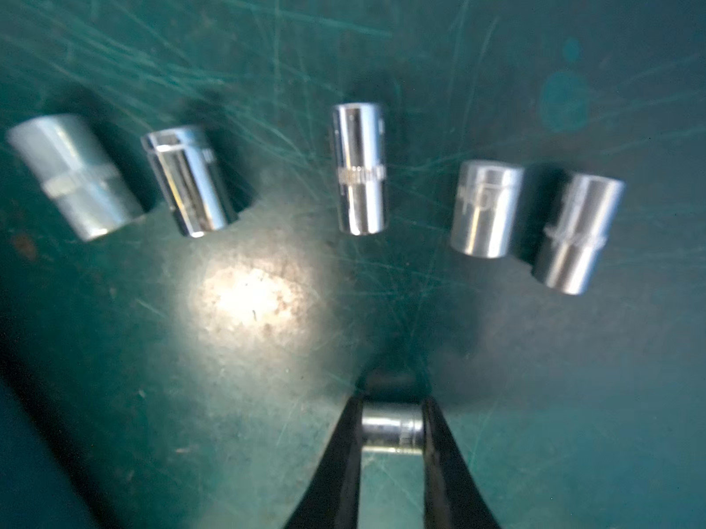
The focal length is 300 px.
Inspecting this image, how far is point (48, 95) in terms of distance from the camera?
0.235 ft

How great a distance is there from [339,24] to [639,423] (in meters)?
0.143

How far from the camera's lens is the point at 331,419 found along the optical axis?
0.328ft

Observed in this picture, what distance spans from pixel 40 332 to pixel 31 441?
0.032 m

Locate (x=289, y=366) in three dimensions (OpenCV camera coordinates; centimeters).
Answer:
(-1.9, 2.9, 9.4)

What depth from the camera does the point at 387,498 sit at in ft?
0.369

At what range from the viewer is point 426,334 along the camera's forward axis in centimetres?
8.7

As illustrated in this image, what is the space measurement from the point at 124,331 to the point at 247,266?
43 millimetres

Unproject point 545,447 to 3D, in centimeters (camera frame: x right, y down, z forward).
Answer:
(6.7, 6.0, 9.9)

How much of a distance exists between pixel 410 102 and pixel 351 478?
0.090 metres

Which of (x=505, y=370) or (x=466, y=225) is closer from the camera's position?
(x=466, y=225)

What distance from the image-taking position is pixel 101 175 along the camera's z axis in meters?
0.069

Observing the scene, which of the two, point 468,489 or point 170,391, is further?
point 170,391

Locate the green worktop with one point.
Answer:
[643, 413]

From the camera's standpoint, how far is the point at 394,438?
0.285 ft

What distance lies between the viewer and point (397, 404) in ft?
0.302

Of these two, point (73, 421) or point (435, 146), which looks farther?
point (73, 421)

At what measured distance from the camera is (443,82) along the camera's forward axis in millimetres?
64
